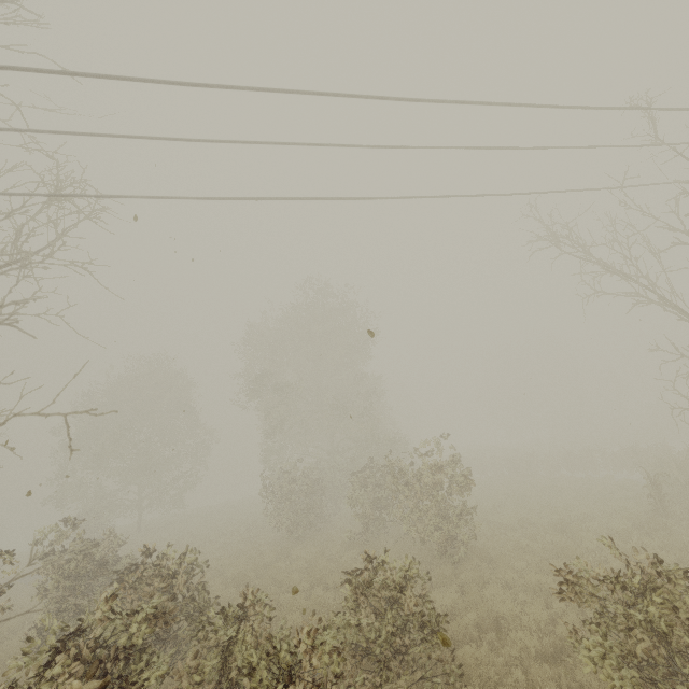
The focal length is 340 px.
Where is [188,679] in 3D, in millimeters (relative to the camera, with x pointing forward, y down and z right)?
(5191, 5054, -2344)

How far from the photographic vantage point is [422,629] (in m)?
6.33

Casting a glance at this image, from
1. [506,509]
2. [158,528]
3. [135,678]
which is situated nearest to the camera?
[135,678]

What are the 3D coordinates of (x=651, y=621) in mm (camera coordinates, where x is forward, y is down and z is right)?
(4184, 3366, 3733)

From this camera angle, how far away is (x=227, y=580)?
13664 millimetres

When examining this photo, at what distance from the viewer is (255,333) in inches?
1185

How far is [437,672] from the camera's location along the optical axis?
21.7ft

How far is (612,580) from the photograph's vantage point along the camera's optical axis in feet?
15.0

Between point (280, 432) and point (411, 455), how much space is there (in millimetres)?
14805

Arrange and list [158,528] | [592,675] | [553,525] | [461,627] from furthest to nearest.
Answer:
[158,528]
[553,525]
[461,627]
[592,675]

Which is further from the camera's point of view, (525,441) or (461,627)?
(525,441)

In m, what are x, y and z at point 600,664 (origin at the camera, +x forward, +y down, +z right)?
(4.40, 4.09, 3.27)

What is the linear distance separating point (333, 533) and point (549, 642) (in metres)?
12.8

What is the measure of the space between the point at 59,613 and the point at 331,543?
979 cm

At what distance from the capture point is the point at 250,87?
5.95 metres

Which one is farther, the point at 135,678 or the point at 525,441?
the point at 525,441
